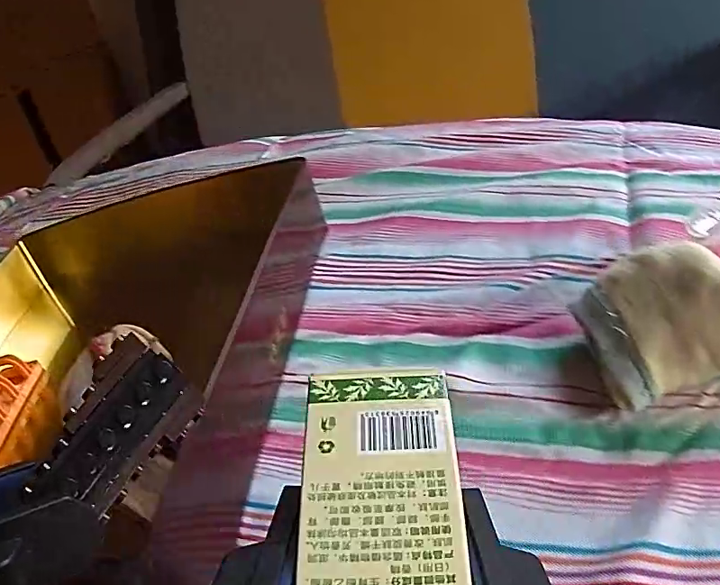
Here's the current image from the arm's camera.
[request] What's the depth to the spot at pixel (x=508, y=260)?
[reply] 305 millimetres.
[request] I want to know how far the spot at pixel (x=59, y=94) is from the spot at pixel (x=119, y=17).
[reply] Approximately 298 millimetres.
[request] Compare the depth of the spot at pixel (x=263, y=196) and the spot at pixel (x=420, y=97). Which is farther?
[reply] It's the spot at pixel (x=420, y=97).
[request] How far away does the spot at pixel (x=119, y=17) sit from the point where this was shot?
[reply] Roughly 1412 millimetres.
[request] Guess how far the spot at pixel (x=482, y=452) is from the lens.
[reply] That's 207 millimetres.
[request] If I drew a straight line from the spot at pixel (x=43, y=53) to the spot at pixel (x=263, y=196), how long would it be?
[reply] Looks like 1373 millimetres.
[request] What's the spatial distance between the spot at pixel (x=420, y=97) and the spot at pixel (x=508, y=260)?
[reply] They're about 753 millimetres apart.
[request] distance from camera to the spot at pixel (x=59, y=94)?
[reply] Its depth is about 1340 millimetres.
